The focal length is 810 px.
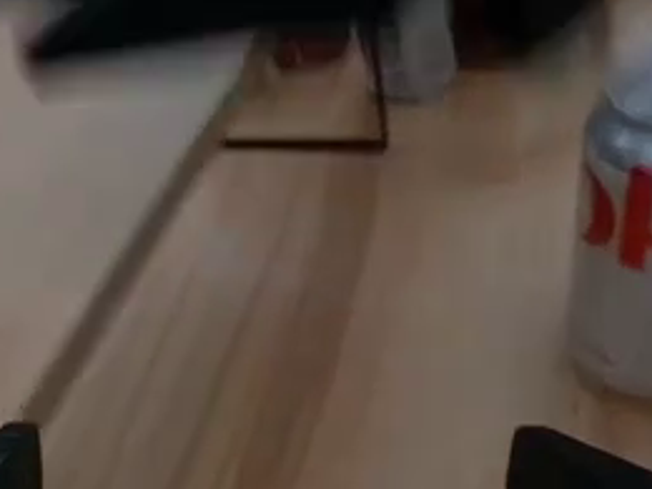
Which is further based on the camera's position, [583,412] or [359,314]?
[359,314]

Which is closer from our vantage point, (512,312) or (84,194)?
(84,194)

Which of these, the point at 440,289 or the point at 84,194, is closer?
the point at 84,194

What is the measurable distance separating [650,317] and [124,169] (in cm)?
19.0

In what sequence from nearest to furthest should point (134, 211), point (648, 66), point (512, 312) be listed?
1. point (134, 211)
2. point (648, 66)
3. point (512, 312)

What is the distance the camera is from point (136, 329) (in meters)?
0.404

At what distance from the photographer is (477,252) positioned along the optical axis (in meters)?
0.416

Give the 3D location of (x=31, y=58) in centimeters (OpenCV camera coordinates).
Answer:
(-6.1, -3.9, 16.6)

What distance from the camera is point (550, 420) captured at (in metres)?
0.332

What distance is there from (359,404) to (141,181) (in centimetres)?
15.4

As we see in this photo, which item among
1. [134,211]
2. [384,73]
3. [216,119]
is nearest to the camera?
[134,211]

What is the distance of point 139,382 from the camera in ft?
1.231

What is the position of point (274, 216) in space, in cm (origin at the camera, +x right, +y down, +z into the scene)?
(-3.0, -1.5, 46.2)

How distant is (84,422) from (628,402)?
0.232 metres

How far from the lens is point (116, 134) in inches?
10.53

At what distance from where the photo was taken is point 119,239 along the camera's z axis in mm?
222

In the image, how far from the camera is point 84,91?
0.295 metres

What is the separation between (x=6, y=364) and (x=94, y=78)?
0.478ft

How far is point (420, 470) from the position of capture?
32.0 centimetres

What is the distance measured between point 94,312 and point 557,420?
20.4 cm

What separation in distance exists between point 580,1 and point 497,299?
0.250m

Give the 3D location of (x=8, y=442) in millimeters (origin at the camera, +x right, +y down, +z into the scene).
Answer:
(-38, 23, 91)

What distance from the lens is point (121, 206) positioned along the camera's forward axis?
234 millimetres
